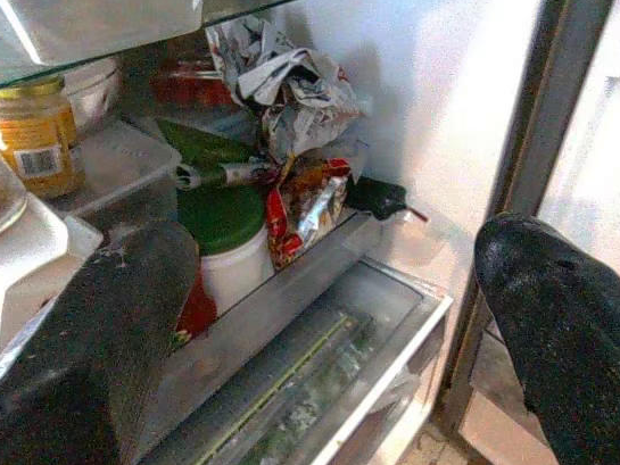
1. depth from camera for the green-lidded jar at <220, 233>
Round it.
roughly 43 centimeters
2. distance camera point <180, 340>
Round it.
roughly 42 centimeters
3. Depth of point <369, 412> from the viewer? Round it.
roughly 51 centimeters
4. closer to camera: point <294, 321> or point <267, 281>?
point <267, 281>
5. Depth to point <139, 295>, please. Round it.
roughly 7 centimeters
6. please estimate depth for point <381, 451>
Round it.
roughly 73 centimeters
